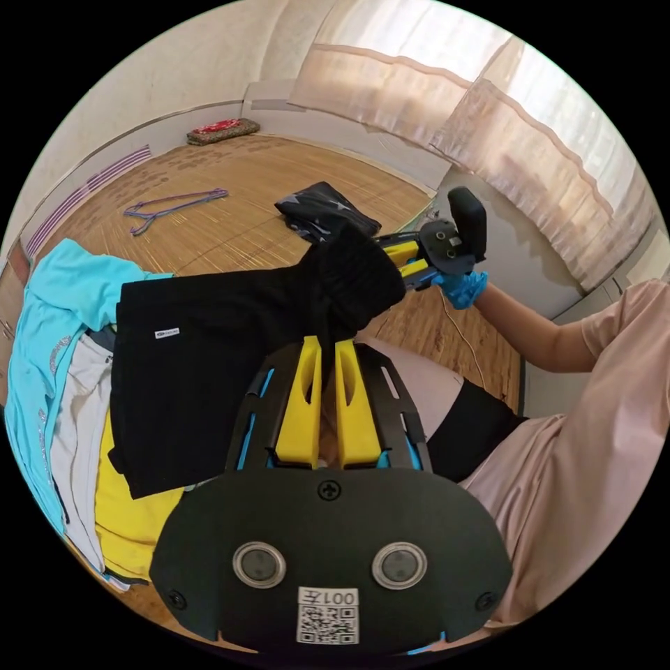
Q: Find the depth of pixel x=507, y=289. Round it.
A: Approximately 149cm.
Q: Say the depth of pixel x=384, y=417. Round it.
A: Approximately 7cm.
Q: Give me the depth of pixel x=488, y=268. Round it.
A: Approximately 146cm.
